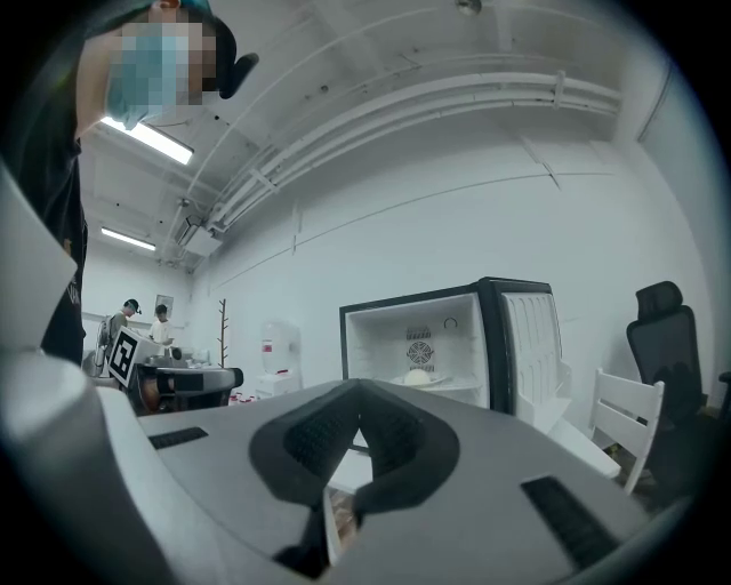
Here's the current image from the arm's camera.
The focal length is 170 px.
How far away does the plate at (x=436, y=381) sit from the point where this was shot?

About 0.43m.

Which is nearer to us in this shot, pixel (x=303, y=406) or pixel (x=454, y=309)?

Pixel (x=303, y=406).

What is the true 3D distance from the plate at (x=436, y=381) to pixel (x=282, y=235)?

About 2.04m.

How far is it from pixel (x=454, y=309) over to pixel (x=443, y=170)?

About 1.28m.

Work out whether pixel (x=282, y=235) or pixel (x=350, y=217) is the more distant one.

Pixel (x=282, y=235).

